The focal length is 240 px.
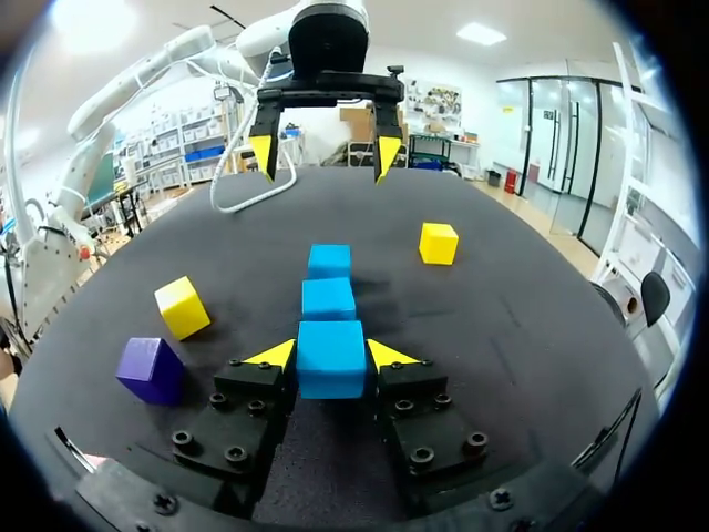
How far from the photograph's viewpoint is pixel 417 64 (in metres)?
3.08

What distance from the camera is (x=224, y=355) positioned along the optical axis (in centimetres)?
12.7

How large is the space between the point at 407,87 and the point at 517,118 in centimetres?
221.0

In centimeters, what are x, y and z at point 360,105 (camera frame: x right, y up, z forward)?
(36.8, 265.5, 347.1)

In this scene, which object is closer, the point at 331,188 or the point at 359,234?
the point at 359,234

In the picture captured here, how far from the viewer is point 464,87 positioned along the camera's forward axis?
3.17 meters

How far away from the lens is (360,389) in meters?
0.09

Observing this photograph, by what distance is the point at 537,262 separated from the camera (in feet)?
0.68

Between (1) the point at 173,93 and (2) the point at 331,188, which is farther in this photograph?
(1) the point at 173,93

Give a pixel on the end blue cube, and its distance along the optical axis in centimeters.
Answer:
[329, 359], 8.8 centimeters

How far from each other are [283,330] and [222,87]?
461.4 centimetres

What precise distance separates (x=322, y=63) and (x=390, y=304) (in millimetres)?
219

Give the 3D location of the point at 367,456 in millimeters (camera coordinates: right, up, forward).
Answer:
(13, -92, 79)

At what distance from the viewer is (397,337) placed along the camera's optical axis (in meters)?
0.14

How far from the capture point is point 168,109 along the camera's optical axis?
3.12m

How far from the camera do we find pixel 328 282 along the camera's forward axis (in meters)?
0.15

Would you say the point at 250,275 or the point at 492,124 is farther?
the point at 492,124

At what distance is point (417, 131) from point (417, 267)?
14.871ft
